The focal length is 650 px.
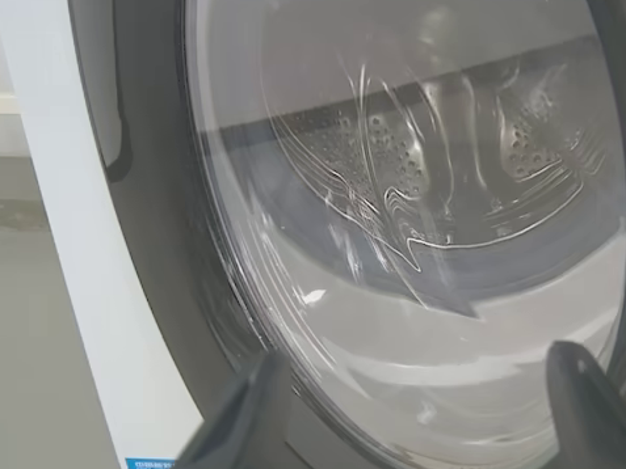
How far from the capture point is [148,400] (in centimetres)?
57.6

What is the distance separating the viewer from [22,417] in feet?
2.816

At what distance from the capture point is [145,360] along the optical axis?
1.833 feet

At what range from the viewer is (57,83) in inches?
18.42

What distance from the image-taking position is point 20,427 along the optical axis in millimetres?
840

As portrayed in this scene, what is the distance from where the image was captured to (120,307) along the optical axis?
1.776ft

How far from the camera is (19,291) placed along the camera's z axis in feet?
3.752

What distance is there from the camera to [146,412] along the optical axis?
583 mm

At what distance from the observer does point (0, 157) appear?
1.441 metres
